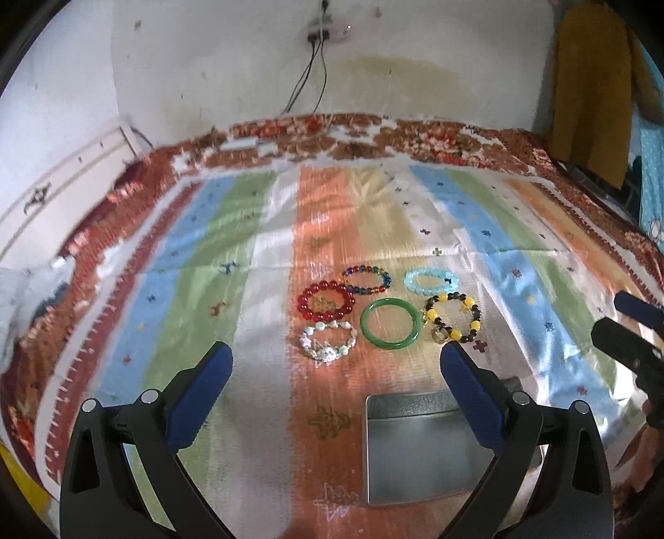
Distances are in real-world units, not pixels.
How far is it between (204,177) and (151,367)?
2.009ft

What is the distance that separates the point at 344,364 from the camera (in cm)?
26.7

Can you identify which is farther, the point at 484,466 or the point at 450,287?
the point at 450,287

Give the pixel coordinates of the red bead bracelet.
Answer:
(326,302)

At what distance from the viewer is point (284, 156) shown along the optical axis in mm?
745

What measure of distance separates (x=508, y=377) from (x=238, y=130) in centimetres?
111.6

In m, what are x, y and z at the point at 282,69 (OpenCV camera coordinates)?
(-0.210, -0.801, 0.748)

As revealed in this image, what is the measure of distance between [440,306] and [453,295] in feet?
0.088

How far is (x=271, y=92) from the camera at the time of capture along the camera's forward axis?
814mm

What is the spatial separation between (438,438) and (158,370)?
323mm

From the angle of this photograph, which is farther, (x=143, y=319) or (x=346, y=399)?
(x=143, y=319)

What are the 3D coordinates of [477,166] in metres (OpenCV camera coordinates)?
(0.491, -0.375, 0.737)

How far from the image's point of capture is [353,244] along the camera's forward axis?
41.8 cm

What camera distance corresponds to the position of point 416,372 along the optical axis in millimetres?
255

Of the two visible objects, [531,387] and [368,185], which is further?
[368,185]

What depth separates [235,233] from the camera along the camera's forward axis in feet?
1.463

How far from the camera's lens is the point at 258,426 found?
20.7cm

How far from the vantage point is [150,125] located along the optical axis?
787 millimetres
